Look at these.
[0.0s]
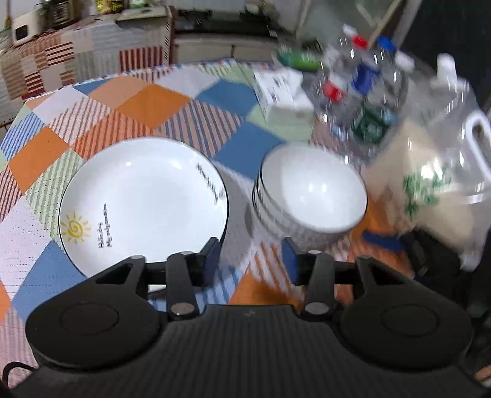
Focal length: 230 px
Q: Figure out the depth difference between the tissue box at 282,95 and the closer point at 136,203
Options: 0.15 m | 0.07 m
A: 0.15 m
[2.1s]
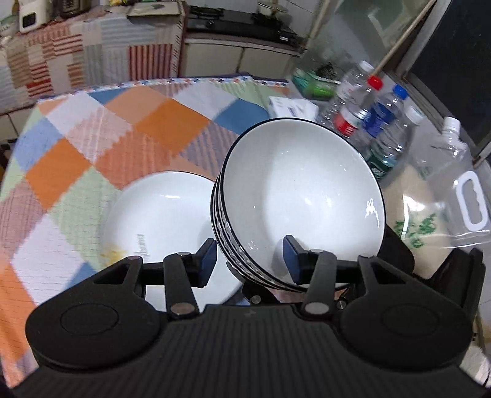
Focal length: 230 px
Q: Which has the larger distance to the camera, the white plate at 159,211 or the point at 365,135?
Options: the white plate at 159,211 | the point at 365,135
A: the point at 365,135
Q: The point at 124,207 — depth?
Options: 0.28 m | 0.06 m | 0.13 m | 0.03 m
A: 0.28 m
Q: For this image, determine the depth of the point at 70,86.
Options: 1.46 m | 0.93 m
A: 0.93 m
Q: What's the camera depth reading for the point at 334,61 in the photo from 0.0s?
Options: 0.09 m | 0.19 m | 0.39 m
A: 0.39 m
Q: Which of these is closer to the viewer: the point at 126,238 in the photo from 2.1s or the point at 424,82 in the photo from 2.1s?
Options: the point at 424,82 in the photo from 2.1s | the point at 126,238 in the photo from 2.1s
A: the point at 126,238 in the photo from 2.1s
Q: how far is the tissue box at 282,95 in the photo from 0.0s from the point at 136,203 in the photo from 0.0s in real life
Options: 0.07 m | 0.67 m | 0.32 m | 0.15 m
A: 0.32 m
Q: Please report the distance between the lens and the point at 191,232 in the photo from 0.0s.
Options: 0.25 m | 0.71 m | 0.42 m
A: 0.25 m
